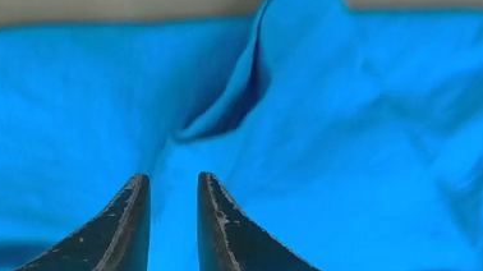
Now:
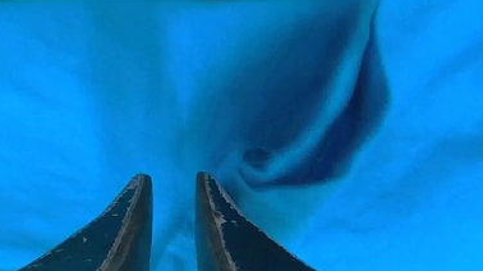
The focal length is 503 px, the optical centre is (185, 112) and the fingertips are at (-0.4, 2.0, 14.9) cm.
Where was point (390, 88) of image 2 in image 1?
[272, 75]
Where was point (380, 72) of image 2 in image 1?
[265, 65]
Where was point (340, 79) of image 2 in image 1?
[236, 70]
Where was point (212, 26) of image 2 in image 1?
[152, 44]
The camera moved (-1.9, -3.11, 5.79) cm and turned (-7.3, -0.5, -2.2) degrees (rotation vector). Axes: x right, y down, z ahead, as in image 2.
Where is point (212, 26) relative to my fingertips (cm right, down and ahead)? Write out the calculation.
In image 1: (152, 44)
Lens distortion: small
Corrected for the turn = (152, 44) rotated by (7.3, 0.5, 2.2) degrees = (160, -24)
Parallax in x = 160 − 212 = -52 px
Pixels from centre = 160 − 185 = -25 px
Depth = (focal length × move right − pixels from centre × move ahead) / parallax = (503 × (-1.9) − (-25) × 5.79) / (-52) = (-955.7 − (-144.75)) / (-52) = -810.95 / (-52) = 15.6 cm
Right of the camera = (x − centre x) × depth / focal length = (212 − 185) × 15.6 / 503 = 0.8 cm
Down from the camera = (y − centre y) × depth / focal length = (26 − 112) × 15.6 / 503 = -2.7 cm
Offset = (right, down, depth) − fingertips = (0.8, -2.7, 15.6) − (-0.4, 2.0, 14.9) = (1.2, -4.7, 0.7) cm
Would the fingertips close on that exact spot? no
